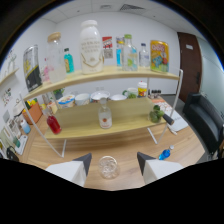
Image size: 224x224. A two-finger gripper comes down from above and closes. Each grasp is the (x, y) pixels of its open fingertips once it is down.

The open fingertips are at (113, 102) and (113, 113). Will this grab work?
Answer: No

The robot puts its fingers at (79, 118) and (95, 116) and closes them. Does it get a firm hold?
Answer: No

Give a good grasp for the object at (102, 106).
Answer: [[96, 110], [112, 108]]

